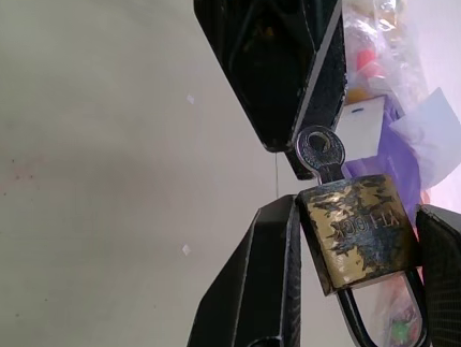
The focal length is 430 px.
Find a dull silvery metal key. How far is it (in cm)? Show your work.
Location: (356, 222)
Opposite edges: (314, 260), (412, 228)
Span in the image = sqrt((412 - 314)**2 + (260 - 228)**2) = 103 px
Physical span ~ 2.4 cm
Distance = focal length * physical span / span in the image = 430 * 2.4 / 103 = 10.0 cm
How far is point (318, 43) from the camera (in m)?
0.087
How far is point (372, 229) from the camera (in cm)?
9.6
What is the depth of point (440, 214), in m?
0.089
